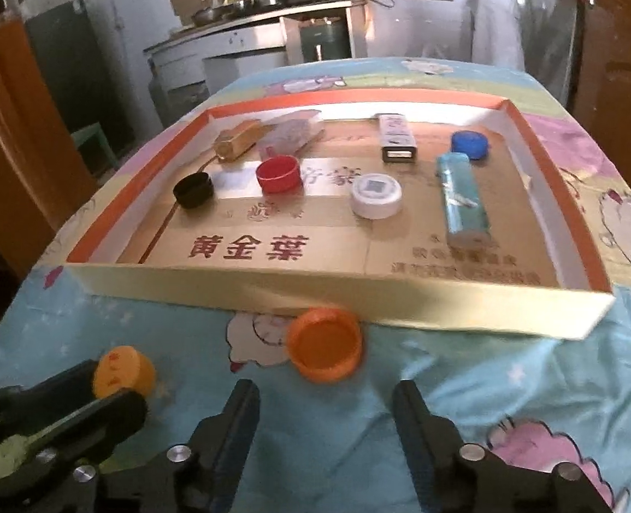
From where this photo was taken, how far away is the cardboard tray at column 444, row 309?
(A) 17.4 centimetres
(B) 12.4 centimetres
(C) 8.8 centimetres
B
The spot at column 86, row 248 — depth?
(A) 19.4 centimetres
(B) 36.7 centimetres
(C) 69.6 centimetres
A
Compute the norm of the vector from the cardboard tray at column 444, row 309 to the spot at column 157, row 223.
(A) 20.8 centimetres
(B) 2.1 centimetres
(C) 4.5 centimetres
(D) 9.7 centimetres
A
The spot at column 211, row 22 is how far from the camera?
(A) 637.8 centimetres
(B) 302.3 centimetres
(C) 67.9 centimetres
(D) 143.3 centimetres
D
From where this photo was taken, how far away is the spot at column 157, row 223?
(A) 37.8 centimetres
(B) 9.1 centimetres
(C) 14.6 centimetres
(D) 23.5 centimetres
D
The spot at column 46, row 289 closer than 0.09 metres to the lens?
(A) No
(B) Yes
A
